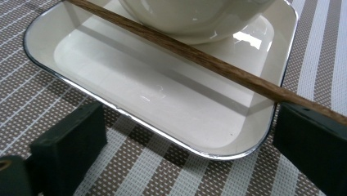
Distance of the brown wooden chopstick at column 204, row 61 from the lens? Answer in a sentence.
The camera is 0.097 m from the brown wooden chopstick at column 204, row 61.
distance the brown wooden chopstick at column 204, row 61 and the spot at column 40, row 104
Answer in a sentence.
The distance is about 0.099 m.
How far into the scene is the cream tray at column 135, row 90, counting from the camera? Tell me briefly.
0.111 m from the camera.
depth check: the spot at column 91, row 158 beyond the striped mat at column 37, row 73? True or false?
false
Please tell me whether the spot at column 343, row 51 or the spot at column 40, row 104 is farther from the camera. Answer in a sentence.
The spot at column 343, row 51 sits farther back.
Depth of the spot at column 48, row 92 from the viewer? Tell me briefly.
0.108 m from the camera.
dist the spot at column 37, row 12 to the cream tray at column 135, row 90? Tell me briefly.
Straight line: 0.110 m.
